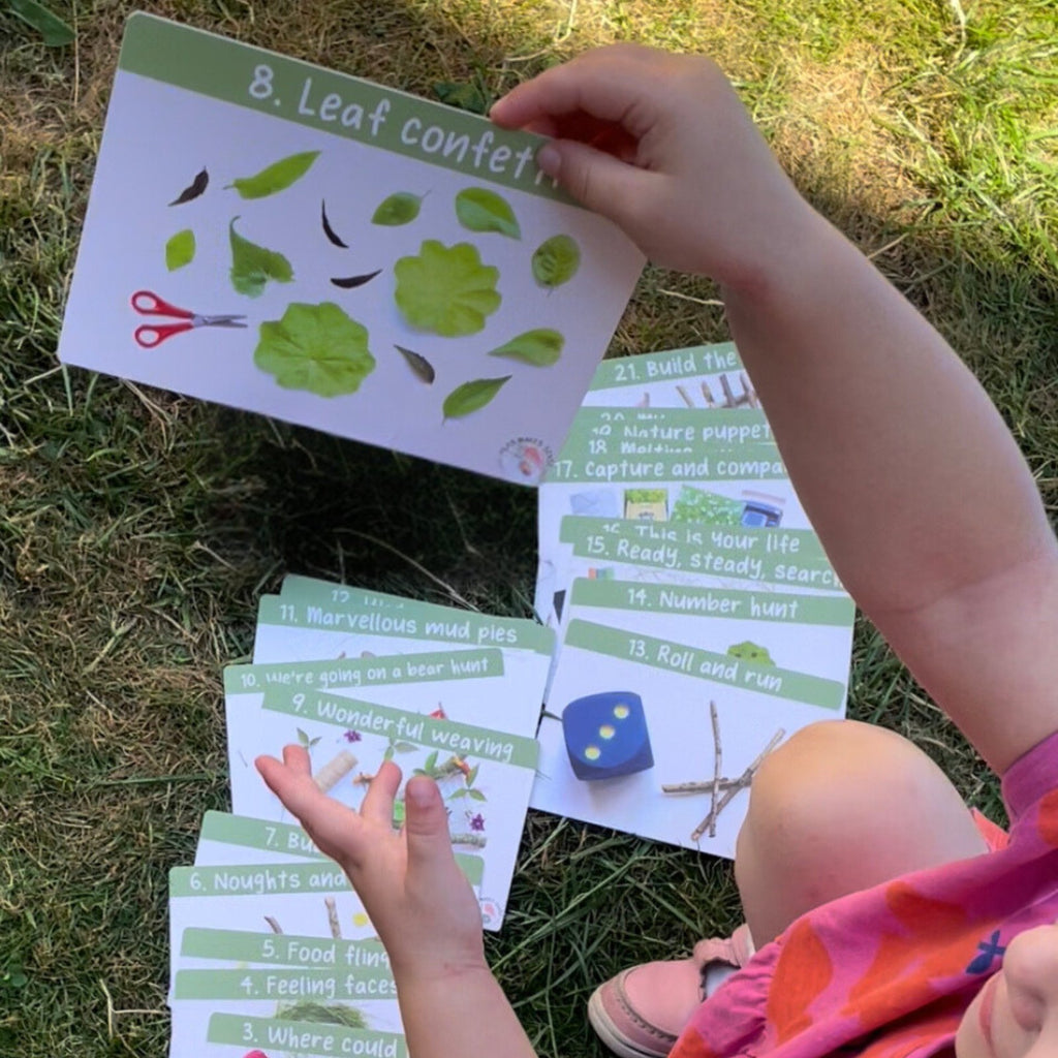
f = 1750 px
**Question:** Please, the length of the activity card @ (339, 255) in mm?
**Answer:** 163 millimeters

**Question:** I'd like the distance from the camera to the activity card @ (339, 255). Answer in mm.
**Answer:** 532 millimeters

